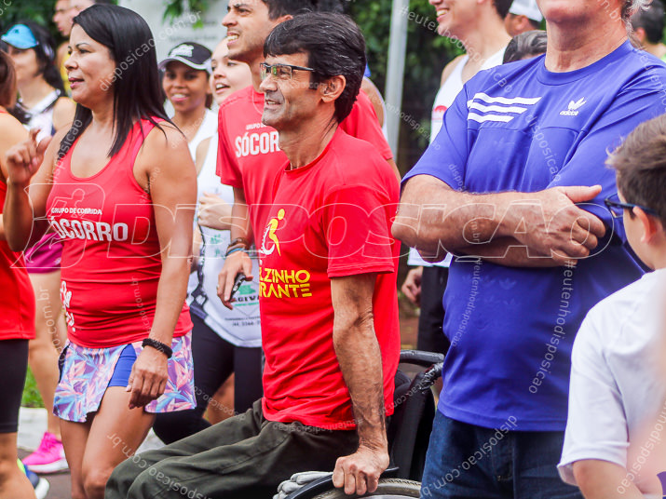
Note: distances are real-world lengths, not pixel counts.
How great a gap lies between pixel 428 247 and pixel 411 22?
11.3 metres

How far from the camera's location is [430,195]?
4.68m

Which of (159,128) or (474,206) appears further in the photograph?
(159,128)

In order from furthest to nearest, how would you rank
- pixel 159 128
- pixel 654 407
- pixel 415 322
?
1. pixel 415 322
2. pixel 159 128
3. pixel 654 407

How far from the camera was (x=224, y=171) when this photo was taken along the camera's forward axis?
24.4ft

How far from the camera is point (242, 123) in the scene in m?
7.26

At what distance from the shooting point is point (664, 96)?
436cm

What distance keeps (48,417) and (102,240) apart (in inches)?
169

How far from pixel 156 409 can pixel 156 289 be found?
17.6 inches

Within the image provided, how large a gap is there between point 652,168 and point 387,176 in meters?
2.00

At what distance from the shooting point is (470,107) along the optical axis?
16.1 feet

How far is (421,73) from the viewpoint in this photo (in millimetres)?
16009

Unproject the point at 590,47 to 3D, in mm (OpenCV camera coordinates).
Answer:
(591, -463, 4573)

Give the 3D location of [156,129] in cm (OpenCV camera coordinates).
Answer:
(-61, -42, 692)

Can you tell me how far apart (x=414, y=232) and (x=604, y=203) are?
27.3 inches

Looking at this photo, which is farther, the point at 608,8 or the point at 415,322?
the point at 415,322

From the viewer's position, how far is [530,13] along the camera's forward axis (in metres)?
10.1

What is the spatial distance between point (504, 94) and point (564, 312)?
0.72 meters

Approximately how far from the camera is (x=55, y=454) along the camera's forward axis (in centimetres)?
1054

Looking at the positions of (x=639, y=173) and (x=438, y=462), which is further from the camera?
(x=438, y=462)

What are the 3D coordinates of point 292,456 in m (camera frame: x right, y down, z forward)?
(-0.11, 0.58, 5.52)

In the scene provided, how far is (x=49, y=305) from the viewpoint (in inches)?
433

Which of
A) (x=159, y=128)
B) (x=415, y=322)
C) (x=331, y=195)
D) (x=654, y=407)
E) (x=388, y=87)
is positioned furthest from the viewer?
(x=415, y=322)
